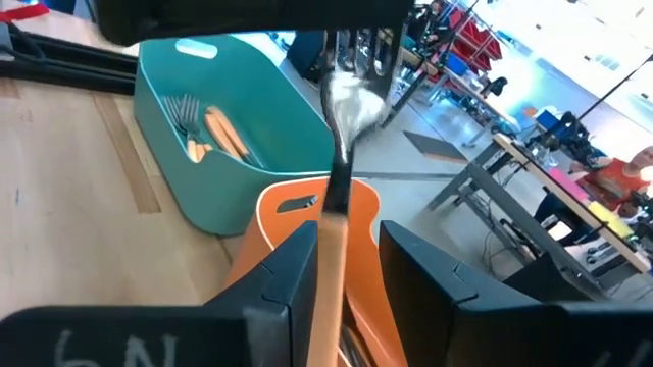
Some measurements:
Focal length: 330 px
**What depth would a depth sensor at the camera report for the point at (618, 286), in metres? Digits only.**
2.20

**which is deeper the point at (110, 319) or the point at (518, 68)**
point at (518, 68)

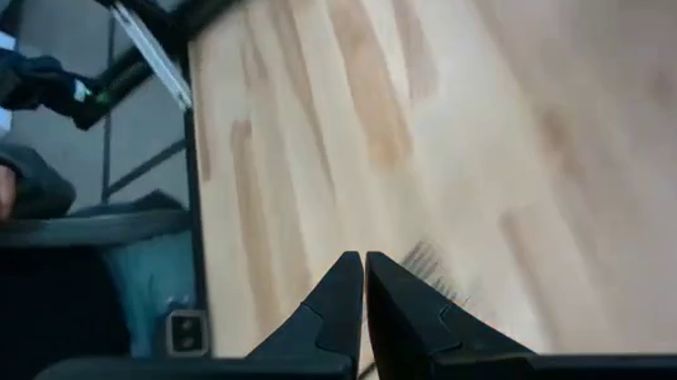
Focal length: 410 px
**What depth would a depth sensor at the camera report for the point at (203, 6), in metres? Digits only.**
0.60

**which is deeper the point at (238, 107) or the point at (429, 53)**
point at (238, 107)

